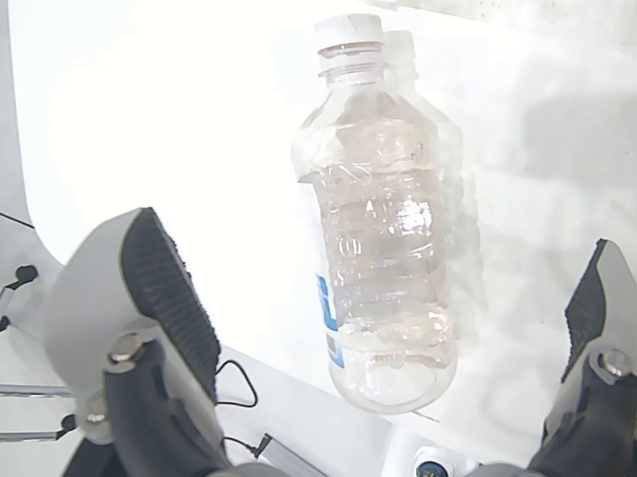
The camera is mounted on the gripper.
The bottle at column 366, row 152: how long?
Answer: 17.7cm
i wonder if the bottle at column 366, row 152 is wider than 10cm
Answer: No
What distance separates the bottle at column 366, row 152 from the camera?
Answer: 16.9cm
